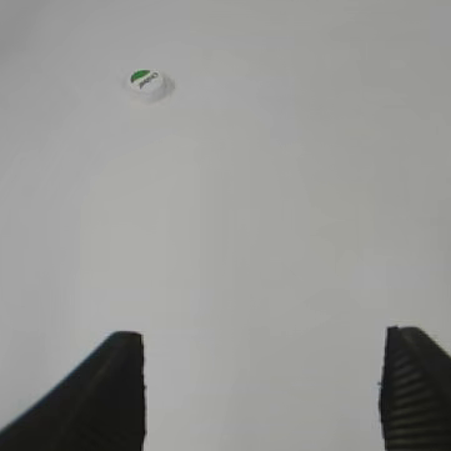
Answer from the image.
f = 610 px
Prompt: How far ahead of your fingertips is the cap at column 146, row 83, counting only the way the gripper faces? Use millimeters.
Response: Around 424 millimeters to go.

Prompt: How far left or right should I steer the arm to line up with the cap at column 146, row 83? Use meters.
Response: 0.09 meters to the left.

